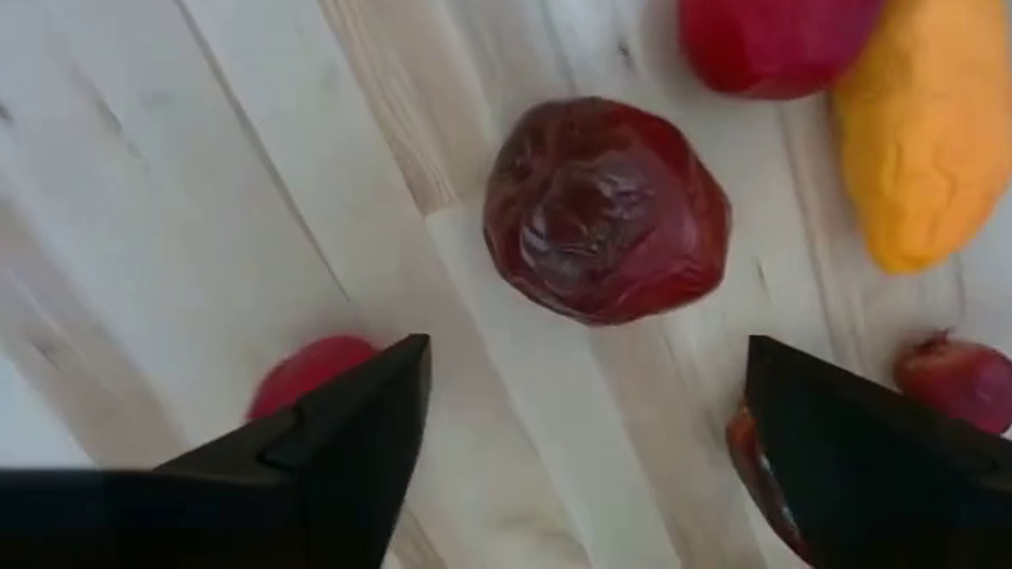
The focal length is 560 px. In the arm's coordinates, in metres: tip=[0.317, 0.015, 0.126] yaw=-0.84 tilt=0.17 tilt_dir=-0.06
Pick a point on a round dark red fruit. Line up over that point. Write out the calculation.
Round dark red fruit: pixel (607, 210)
Spot straight below the gripper: (543, 265)
Error right in the picture ≈ 0.020 m
Error up in the picture ≈ 0.018 m
Picture right, in the arm's axes = (cos(yaw), sin(yaw)) = (cos(-0.84), sin(-0.84)) = (0.667, -0.745)
Picture up, in the arm's axes = (-sin(yaw), cos(yaw)) = (0.745, 0.667)
Move = error right * picture right + error up * picture up = 0.020 * (0.667, -0.745) + 0.018 * (0.745, 0.667) = (0.027, -0.003) m
Goal = tip + move = (0.317, 0.015) + (0.027, -0.003) = (0.344, 0.012) m
Length of the move = sqrt(0.027^2 + (-0.003)^2) = 0.027 m
Already lined up (within 0.02 m)? 0.027 >= 0.02, so no
